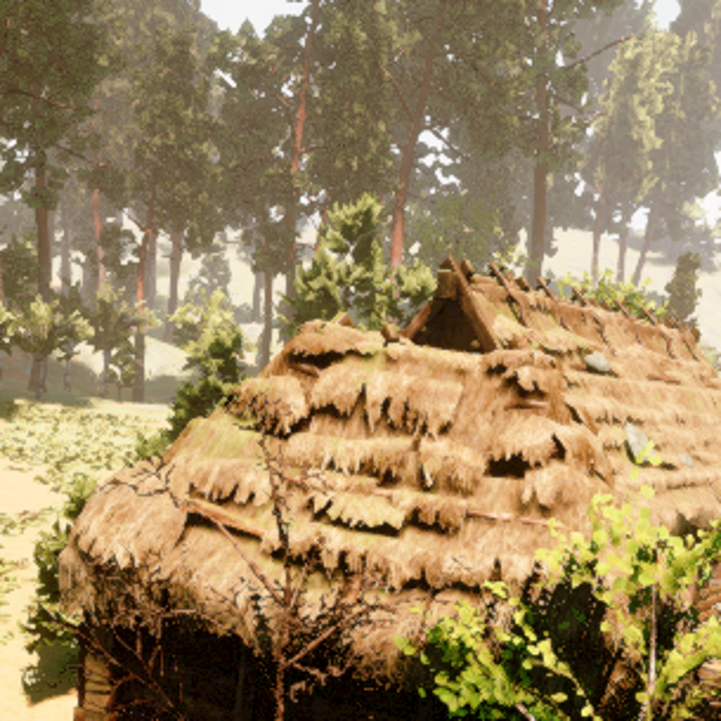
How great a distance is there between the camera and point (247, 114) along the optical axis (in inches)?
2339

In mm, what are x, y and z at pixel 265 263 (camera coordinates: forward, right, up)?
(54714, -6387, 6230)

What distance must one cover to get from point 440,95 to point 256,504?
190 ft

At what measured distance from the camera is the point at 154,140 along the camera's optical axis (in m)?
50.1

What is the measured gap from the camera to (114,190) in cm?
5281

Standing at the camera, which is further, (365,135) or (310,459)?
(365,135)

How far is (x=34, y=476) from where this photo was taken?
26.7 m

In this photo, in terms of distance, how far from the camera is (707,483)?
694 inches

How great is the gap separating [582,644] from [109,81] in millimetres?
71561

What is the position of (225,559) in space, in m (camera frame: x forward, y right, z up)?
(7.75, -1.39, -2.11)

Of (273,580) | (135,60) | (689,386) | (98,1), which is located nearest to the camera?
(273,580)

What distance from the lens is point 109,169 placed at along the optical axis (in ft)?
175

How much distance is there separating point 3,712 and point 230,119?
5242 cm

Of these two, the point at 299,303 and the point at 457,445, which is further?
the point at 299,303

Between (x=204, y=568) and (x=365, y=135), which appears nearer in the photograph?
(x=204, y=568)

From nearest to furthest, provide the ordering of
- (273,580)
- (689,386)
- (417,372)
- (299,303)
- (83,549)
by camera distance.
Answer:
(273,580), (83,549), (417,372), (689,386), (299,303)

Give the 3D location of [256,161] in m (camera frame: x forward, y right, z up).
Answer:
(59.13, -7.41, 13.94)

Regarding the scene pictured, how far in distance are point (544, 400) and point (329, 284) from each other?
79.4ft

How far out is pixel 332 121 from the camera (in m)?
55.5

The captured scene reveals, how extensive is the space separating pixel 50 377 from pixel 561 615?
5841cm

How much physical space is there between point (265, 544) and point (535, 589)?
280cm

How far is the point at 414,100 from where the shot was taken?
6503cm

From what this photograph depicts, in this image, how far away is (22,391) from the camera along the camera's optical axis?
45.6 metres
